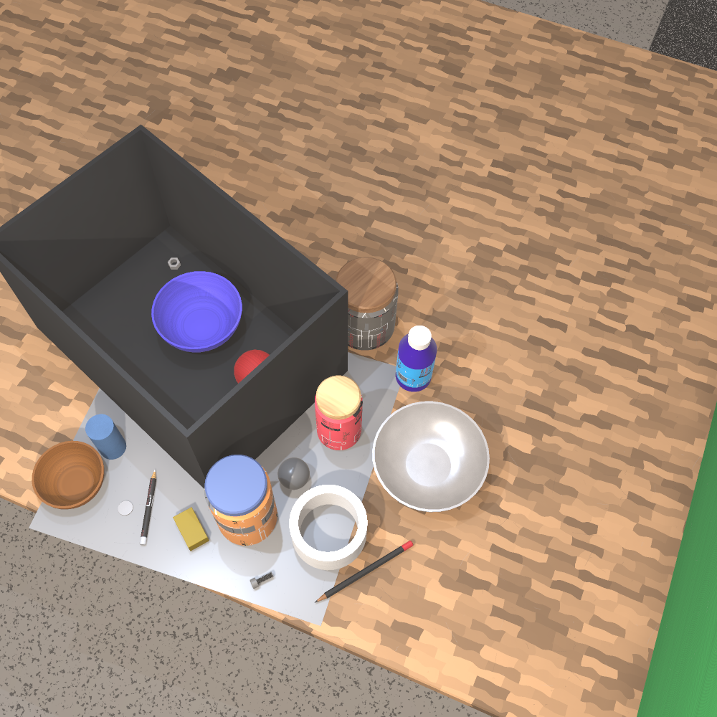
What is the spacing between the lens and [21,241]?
1.106 m

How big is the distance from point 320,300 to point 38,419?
43.7 centimetres

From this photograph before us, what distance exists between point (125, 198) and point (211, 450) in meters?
0.413

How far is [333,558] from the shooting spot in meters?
1.060

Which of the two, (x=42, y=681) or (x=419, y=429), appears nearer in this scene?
(x=419, y=429)

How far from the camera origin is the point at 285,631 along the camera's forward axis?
1.958 meters

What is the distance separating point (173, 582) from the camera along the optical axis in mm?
2005

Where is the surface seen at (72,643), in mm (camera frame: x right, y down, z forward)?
(-649, 645, 1941)

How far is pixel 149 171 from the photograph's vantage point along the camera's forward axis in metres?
1.213

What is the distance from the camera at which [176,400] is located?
1.203 m

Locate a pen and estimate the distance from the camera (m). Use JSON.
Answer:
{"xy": [148, 510], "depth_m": 1.126}

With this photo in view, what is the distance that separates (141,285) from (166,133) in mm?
300

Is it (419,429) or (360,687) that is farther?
(360,687)

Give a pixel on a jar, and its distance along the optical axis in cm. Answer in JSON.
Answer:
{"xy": [369, 302], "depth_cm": 114.3}

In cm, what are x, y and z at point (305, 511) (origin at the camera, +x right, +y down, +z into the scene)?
(-6.9, 19.9, 111.4)

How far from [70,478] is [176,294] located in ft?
0.984

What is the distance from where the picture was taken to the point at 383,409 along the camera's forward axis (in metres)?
1.204

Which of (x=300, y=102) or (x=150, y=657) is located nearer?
(x=300, y=102)

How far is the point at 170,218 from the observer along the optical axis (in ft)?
4.302
